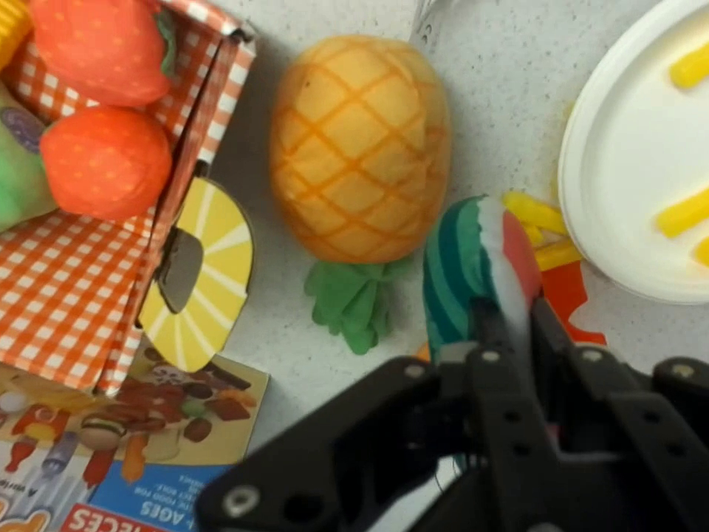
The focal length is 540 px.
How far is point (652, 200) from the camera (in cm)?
29.1
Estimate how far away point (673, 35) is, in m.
0.249
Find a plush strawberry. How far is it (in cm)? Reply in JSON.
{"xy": [104, 48], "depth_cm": 20.8}
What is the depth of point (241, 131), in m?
0.282
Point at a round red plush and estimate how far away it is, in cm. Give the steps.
Location: (107, 162)
Edge pixels: (96, 108), (120, 220)
Span in the image = √((120 - 96)² + (220 - 108)²) = 115 px
True span ≈ 4.9 cm
Depth = focal length · true span / span in the image = 540 · 4.9 / 115 = 23.0 cm
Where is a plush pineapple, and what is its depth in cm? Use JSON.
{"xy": [362, 151], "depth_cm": 20.9}
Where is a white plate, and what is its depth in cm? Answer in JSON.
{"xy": [704, 140], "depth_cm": 27.6}
